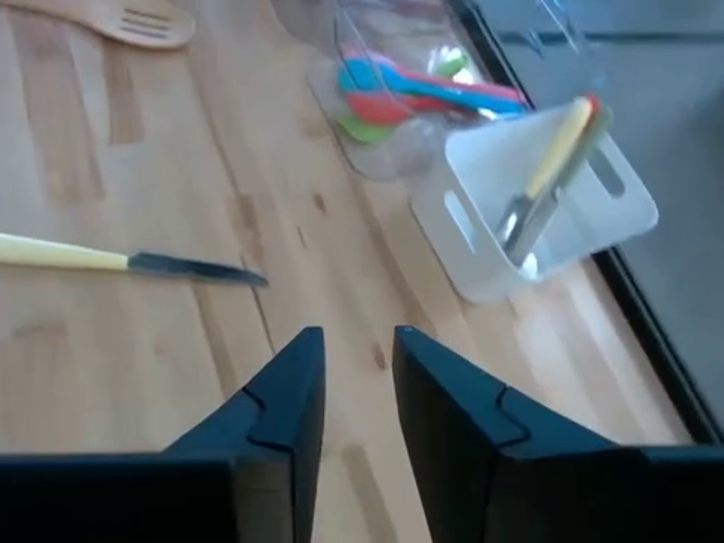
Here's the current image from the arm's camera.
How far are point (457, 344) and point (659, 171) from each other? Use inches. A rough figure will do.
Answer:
Straight line: 86in.
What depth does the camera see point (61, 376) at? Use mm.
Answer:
Somewhere near 306mm.
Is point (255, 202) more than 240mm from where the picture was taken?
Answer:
Yes.
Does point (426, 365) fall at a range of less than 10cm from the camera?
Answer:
Yes.
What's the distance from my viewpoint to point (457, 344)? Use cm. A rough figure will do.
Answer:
Somewhere near 43cm.
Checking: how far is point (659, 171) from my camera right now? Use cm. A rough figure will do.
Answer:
It's roughly 219cm from the lens.
